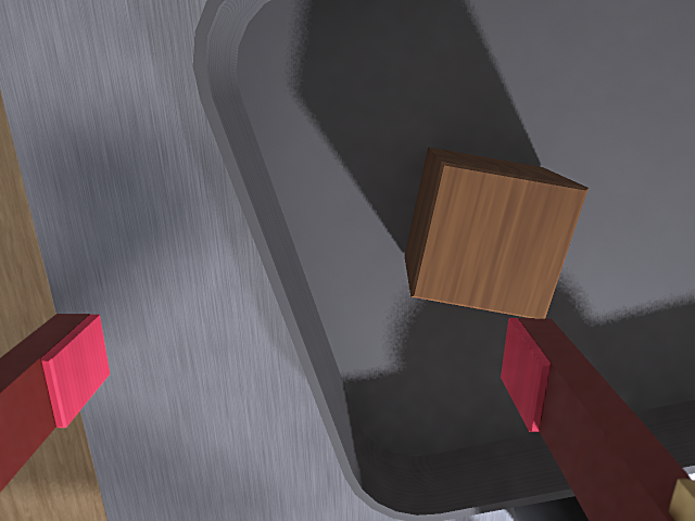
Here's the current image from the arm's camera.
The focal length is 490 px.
camera to the spot at column 203, row 350 longer than camera to the tray at column 349, row 189?
A) No
B) Yes
B) Yes
camera to the block at column 490, row 232 longer than camera to the spot at column 166, row 447?
A) Yes
B) No
B) No
camera to the spot at column 570, row 233 longer than camera to the spot at column 375, row 127?
A) Yes
B) No
B) No
camera to the spot at column 92, row 232 longer than camera to the spot at column 276, row 493?
A) No
B) Yes
A) No
what is distance between the block at column 490, row 232 and the spot at column 166, row 447
A) 14 centimetres
B) 21 centimetres
B) 21 centimetres
depth from camera for the spot at column 366, row 517
A) 40 centimetres
B) 28 centimetres
B) 28 centimetres
Work out how far the spot at column 366, row 517 is from the tray at column 349, row 189.
A) 19 centimetres
B) 13 centimetres
C) 9 centimetres
A) 19 centimetres
